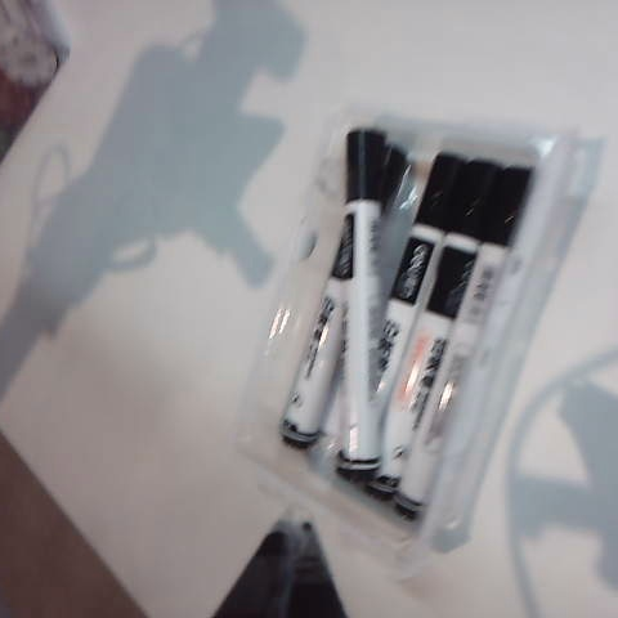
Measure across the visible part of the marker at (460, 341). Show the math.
Physical size ≈ 13.9 cm
Edge pixels: (405, 515), (515, 168)
Size in pixels = √((515 − 405)² + (515 − 168)²) = 364 px
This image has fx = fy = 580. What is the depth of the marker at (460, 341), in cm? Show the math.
Depth = focal length × physical size ÷ size in pixels = 580 × 13.9 ÷ 364 = 22.1 cm
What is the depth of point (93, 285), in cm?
38.9
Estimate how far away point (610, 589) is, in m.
0.202
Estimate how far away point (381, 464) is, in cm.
23.6
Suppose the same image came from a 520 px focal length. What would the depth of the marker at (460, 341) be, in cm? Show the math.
Depth = focal length × physical size ÷ size in pixels = 520 × 13.9 ÷ 364 = 19.9 cm
